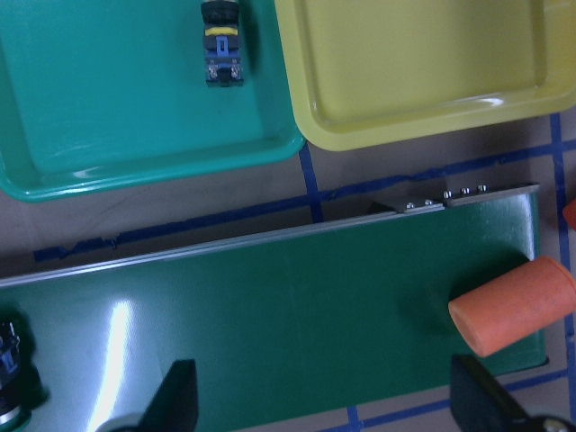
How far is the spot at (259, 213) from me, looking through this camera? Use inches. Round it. 15 in
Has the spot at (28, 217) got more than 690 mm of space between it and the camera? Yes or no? no
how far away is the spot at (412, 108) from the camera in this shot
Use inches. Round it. 15 in
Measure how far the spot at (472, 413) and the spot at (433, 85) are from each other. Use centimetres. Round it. 31 cm
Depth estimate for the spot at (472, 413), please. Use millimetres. 127 mm
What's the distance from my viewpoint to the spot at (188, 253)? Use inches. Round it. 12 in
